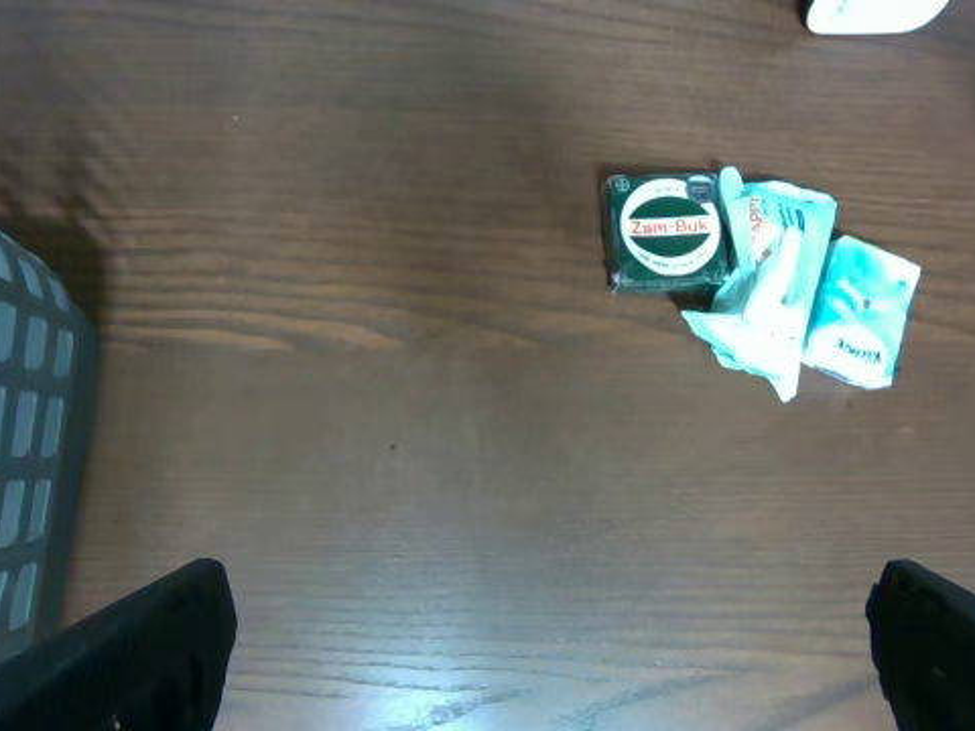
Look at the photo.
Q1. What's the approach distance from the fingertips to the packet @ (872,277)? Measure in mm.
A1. 279 mm along the approach axis.

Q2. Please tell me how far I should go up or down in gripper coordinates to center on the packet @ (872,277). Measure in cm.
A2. The gripper should go 4.3 cm down.

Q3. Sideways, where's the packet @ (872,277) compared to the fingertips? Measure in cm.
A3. That's 18.2 cm right.

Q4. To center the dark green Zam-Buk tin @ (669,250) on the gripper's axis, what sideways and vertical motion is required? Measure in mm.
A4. You'd move 68 mm right and 29 mm down.

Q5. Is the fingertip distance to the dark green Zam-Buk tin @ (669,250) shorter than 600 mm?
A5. yes

